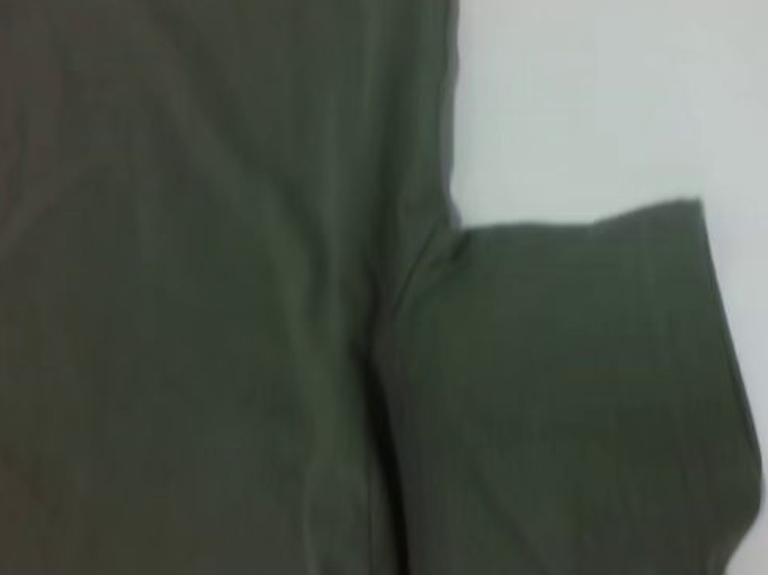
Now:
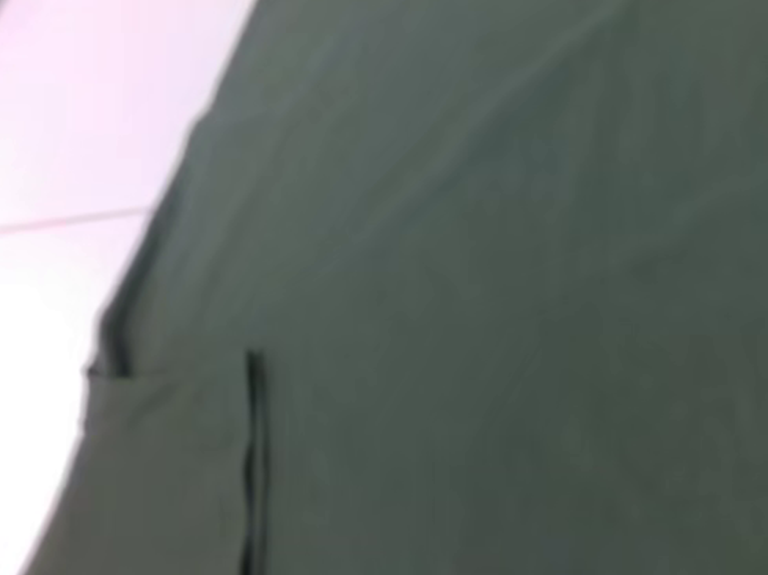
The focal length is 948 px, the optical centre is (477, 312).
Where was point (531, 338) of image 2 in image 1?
out of view
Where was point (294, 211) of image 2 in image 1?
out of view
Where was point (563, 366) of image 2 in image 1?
out of view
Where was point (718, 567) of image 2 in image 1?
[66, 508]
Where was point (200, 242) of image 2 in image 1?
out of view
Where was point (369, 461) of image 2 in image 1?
out of view
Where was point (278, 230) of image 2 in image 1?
out of view
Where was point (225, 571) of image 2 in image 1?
out of view
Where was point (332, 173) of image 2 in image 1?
out of view
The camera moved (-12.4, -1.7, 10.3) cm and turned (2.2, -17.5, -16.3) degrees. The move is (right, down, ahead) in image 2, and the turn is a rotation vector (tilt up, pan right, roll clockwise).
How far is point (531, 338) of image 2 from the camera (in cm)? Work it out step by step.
Same point in image 1: out of view, so can't triangulate
Estimated depth ≈ 35.2 cm
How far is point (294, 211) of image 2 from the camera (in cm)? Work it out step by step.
Same point in image 1: out of view, so can't triangulate
Estimated depth ≈ 46.2 cm
